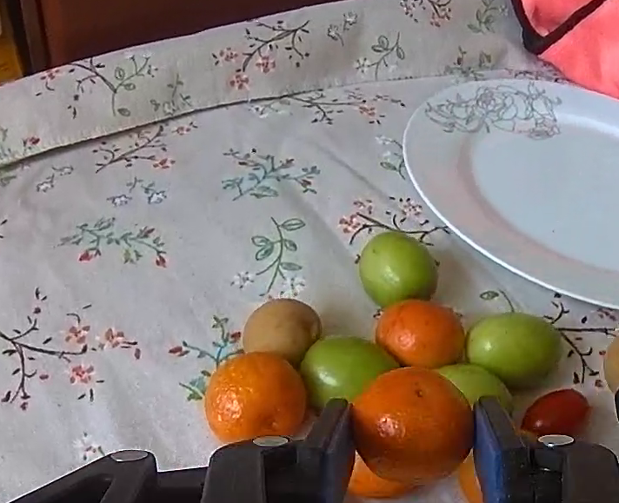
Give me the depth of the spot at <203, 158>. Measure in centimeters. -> 33.4 centimeters from the camera.
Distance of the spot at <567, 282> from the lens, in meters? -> Estimated at 0.250 meters.
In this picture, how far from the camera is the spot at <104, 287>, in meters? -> The depth is 0.268 meters.
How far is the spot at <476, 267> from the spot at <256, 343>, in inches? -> My estimate is 4.2 inches.
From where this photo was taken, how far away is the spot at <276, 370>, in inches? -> The spot at <276, 370> sits about 8.1 inches away.
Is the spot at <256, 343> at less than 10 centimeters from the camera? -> no
